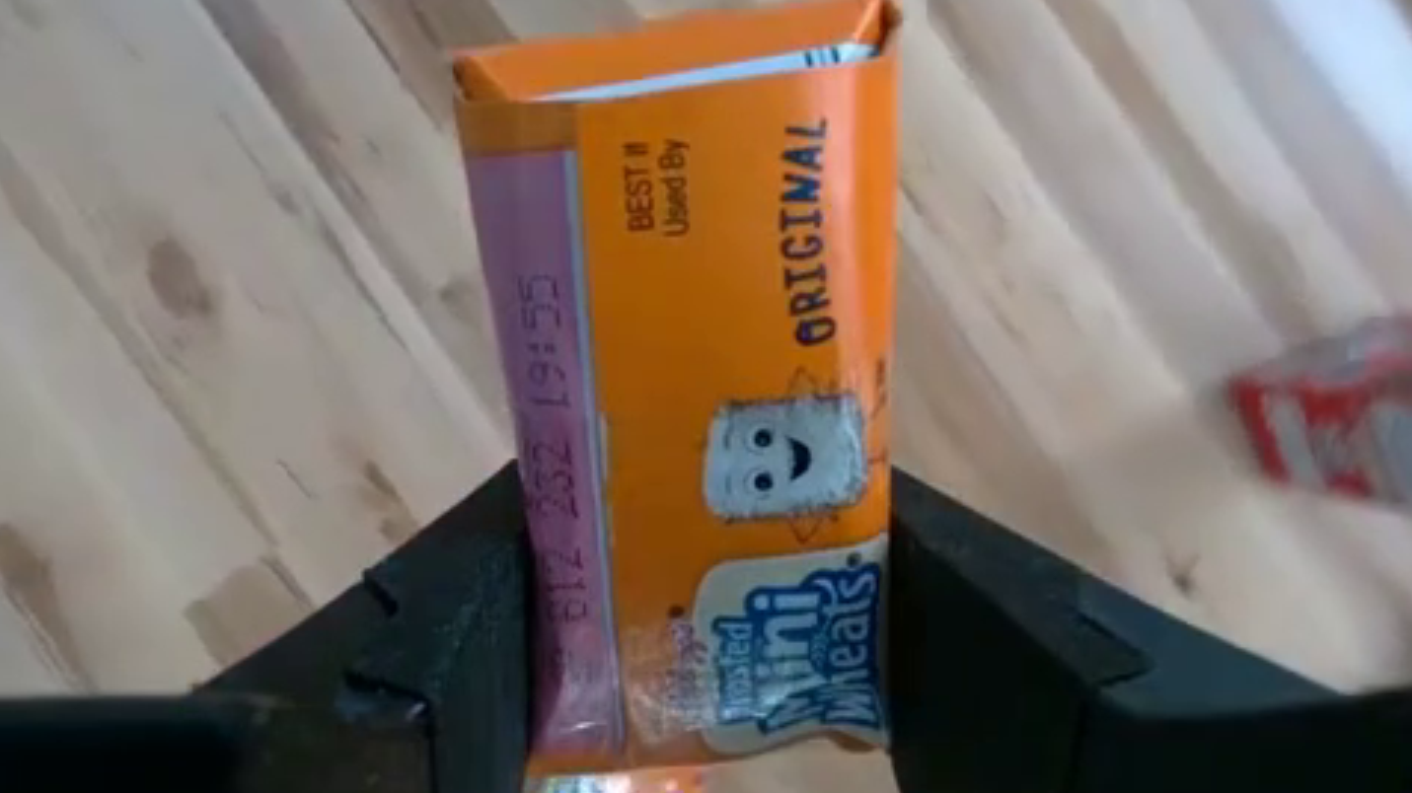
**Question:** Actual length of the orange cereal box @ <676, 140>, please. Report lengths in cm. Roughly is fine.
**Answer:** roughly 7 centimeters

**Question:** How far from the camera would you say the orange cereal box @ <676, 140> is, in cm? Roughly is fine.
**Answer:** roughly 8 centimeters

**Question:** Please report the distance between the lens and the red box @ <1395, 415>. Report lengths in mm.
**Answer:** roughly 301 millimeters

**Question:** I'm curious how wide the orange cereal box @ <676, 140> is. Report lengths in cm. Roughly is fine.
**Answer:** roughly 3 centimeters

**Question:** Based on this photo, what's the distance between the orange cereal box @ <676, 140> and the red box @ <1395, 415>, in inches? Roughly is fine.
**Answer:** roughly 13 inches

